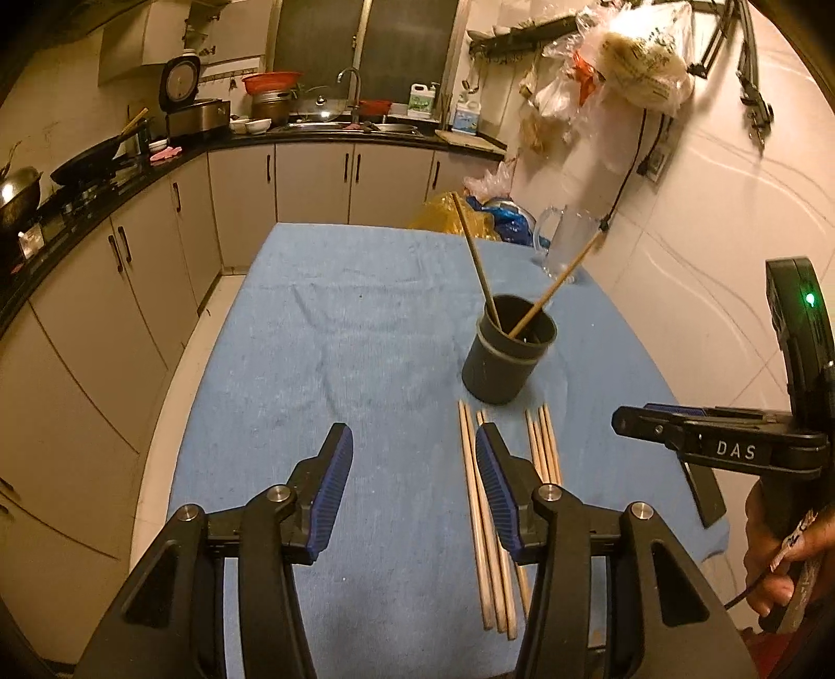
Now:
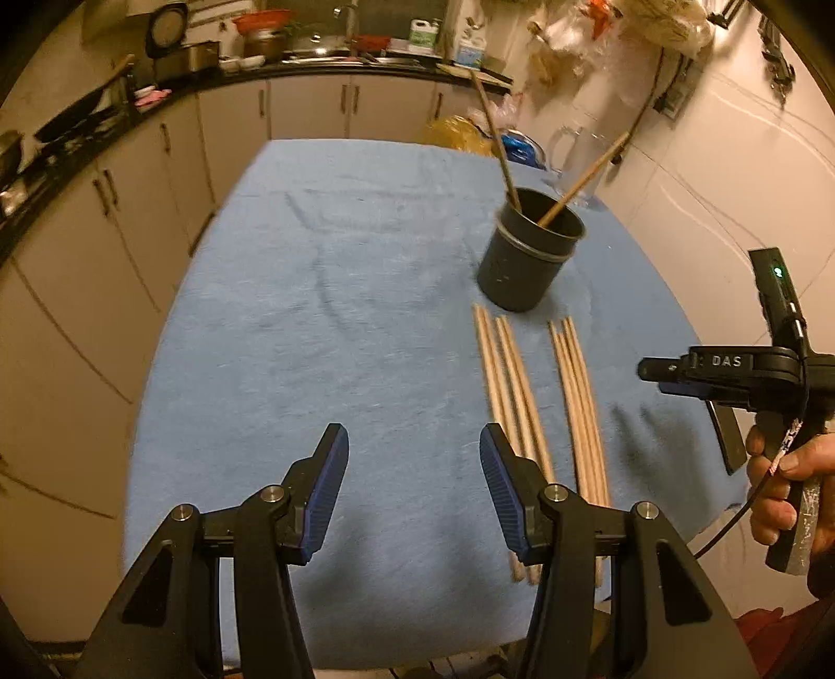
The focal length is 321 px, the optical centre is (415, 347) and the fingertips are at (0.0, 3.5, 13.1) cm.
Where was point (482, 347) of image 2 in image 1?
[463, 441]
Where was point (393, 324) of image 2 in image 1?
[387, 422]
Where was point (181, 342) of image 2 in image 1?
[205, 430]
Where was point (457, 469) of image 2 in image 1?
[439, 543]
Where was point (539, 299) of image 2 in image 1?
[517, 392]
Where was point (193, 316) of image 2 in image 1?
[215, 407]
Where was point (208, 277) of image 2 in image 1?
[227, 372]
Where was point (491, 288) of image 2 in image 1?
[473, 385]
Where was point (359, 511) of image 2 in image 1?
[357, 573]
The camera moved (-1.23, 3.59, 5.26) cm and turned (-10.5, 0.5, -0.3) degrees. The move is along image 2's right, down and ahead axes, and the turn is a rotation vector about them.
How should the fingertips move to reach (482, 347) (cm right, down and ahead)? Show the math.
Match in image 1: (463, 441)
Lens distortion: too large to triangulate
Depth ≈ 27.2 cm
Right of the camera = (x − centre x) × depth ÷ focal length = (482 − 415) × 27.2 ÷ 321 = 5.7 cm
Down from the camera = (y − centre y) × depth ÷ focal length = (347 − 347) × 27.2 ÷ 321 = 0.0 cm
From the fingertips = (right, down, depth) − fingertips = (5.7, 0.0, 27.2) − (0.0, 3.5, 13.1) = (5.7, -3.5, 14.1) cm
Would the fingertips close on that exact spot? no
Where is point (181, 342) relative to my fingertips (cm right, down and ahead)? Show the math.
Match in image 1: (205, 430)
Lens distortion: too large to triangulate
Depth ≈ 21.8 cm
Right of the camera ≈ -19.7 cm
Down from the camera ≈ -0.5 cm
From the fingertips = (right, down, depth) − fingertips = (-19.7, -0.5, 21.8) − (0.0, 3.5, 13.1) = (-19.7, -4.0, 8.7) cm
Would the fingertips close on that exact spot? no
